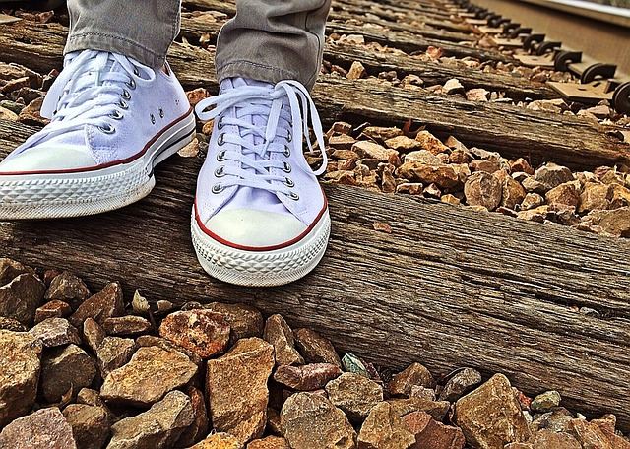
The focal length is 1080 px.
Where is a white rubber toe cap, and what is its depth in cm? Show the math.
Location: (255, 227)
Edges: (206, 225), (305, 230)
Span in pixels = sqrt((305 - 206)^2 + (230 - 225)^2) = 99 px
Actual span ≈ 7.9 cm
Distance from the camera = focal length * actual span / span in pixels = 1080 * 7.9 / 99 = 86.2 cm
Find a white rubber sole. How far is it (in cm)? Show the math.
Location: (262, 261)
Edges: (199, 261), (323, 254)
Span in pixels = sqrt((323 - 199)^2 + (261 - 254)^2) = 124 px
Actual span ≈ 9.9 cm
Distance from the camera = focal length * actual span / span in pixels = 1080 * 9.9 / 124 = 86.2 cm
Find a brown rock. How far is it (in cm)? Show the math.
Location: (240, 388)
Edges: (234, 435), (247, 339)
Span in pixels = sqrt((247 - 234)^2 + (435 - 339)^2) = 97 px
Actual span ≈ 7.3 cm
Distance from the camera = focal length * actual span / span in pixels = 1080 * 7.3 / 97 = 81.3 cm
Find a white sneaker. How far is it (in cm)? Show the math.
Location: (259, 186)
Edges: (259, 285), (261, 82)
Span in pixels = sqrt((261 - 259)^2 + (285 - 82)^2) = 203 px
Actual span ≈ 16.8 cm
Distance from the camera = focal length * actual span / span in pixels = 1080 * 16.8 / 203 = 89.4 cm
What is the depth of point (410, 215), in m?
0.984
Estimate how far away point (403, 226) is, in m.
0.965
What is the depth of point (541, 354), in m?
0.869
